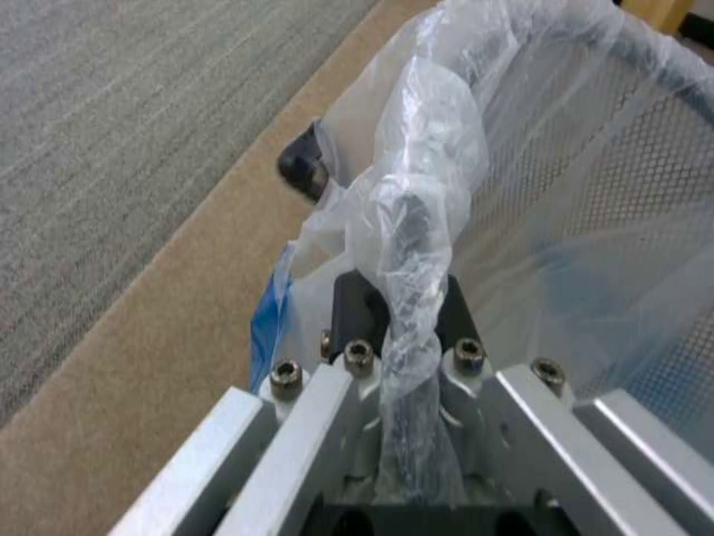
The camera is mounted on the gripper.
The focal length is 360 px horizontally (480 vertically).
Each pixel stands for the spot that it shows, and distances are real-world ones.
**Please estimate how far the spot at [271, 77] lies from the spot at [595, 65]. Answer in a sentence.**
The distance separating the spot at [271, 77] and the spot at [595, 65] is roughly 66.0 centimeters.

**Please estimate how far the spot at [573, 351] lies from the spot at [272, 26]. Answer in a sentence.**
The distance separating the spot at [573, 351] and the spot at [272, 26] is roughly 81.9 centimeters.

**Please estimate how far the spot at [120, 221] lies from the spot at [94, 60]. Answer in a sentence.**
The distance separating the spot at [120, 221] and the spot at [94, 60] is roughly 33.6 centimeters.

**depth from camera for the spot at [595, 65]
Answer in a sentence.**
The camera is separated from the spot at [595, 65] by 16.4 centimeters.

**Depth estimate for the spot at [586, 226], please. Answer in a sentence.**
The scene depth at the spot at [586, 226] is 20.4 centimeters.

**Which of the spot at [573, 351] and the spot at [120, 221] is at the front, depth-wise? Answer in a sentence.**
Comparing the spot at [573, 351] and the spot at [120, 221], the smaller distance from the camera belongs to the spot at [573, 351].

